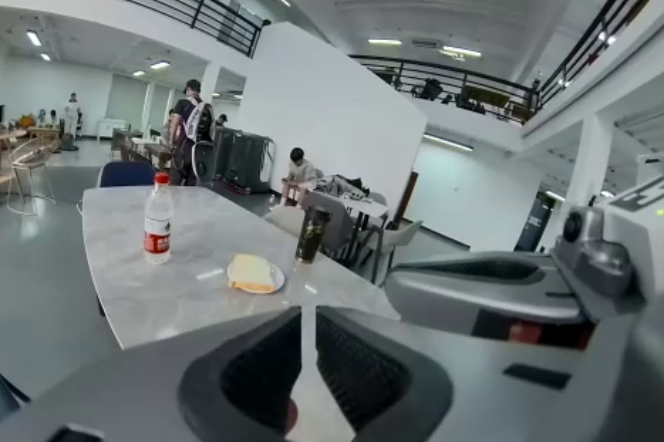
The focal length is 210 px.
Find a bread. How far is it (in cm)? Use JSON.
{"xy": [250, 275], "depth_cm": 52.6}
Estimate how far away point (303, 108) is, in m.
3.555
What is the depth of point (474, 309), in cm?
8.1
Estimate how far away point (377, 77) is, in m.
2.894
